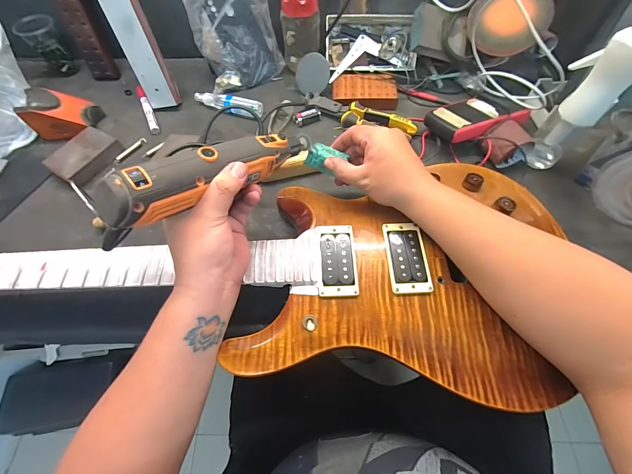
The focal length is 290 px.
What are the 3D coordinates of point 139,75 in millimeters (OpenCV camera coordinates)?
(-320, -294, 526)

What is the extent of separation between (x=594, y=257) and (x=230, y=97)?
579 mm

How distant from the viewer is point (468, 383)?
12.01 inches

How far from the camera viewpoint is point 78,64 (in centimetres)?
61.9

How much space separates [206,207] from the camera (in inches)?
10.83

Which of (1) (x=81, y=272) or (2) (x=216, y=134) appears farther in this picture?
(2) (x=216, y=134)

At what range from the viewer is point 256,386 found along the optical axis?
1.684ft

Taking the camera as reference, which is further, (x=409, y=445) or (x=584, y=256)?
(x=409, y=445)

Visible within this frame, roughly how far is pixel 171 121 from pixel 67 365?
101.9 cm

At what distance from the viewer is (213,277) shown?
0.913 ft

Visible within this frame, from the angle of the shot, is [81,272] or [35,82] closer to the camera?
[81,272]

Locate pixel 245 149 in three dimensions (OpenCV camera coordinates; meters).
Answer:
(-0.075, -0.093, 0.306)

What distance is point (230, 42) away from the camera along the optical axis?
546 millimetres

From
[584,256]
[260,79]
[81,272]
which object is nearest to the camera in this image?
[584,256]

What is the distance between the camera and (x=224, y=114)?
1.834 ft

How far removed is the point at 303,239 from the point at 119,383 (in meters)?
0.241

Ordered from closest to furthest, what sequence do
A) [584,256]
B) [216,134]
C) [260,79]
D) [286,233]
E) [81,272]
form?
1. [584,256]
2. [81,272]
3. [286,233]
4. [216,134]
5. [260,79]

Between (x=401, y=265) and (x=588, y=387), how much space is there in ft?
0.626

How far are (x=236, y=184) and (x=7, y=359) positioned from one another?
44.17 inches

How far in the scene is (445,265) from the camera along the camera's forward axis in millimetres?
351

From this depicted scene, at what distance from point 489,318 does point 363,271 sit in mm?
148

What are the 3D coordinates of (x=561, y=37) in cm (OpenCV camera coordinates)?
(43.1, -35.1, 50.9)

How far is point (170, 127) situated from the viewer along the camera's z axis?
0.547 meters
